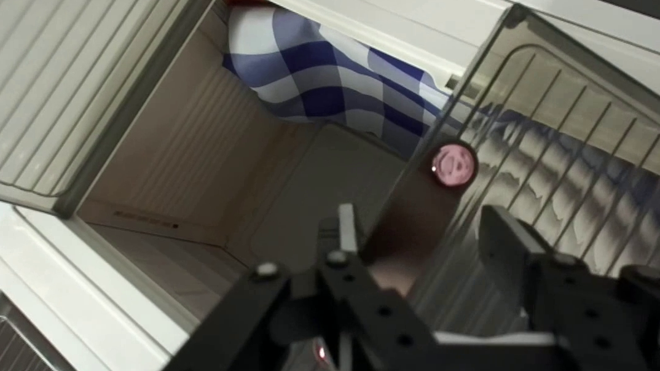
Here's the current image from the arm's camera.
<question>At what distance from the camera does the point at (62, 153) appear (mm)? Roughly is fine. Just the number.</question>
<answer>299</answer>
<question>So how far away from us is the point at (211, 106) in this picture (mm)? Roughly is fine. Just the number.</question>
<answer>443</answer>
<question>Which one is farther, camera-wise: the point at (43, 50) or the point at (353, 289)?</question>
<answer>point at (43, 50)</answer>
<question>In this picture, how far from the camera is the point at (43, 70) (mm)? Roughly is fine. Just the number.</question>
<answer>272</answer>
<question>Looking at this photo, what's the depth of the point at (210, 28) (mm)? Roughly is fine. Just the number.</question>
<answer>383</answer>
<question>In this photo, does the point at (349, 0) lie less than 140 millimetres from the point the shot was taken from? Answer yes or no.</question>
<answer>No</answer>
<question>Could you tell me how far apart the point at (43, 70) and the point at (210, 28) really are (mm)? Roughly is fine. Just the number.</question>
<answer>146</answer>
